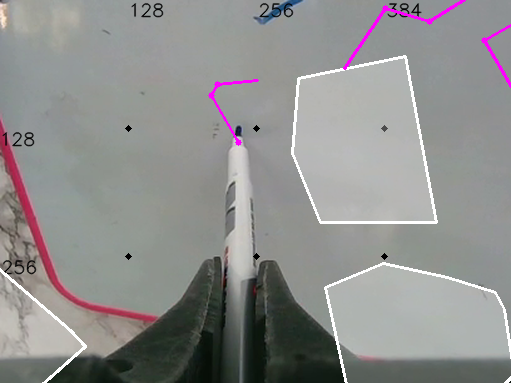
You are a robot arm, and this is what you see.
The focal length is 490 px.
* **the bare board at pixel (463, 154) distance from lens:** 0.188 metres.
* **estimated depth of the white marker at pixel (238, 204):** 0.164 metres.
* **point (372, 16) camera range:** 0.168 metres.
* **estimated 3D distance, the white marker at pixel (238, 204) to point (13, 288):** 0.241 metres.
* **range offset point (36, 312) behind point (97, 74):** 0.119 metres.
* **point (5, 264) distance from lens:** 0.344 metres.
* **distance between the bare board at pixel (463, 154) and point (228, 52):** 0.098 metres.
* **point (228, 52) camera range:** 0.187 metres.
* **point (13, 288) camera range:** 0.334 metres.
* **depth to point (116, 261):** 0.268 metres.
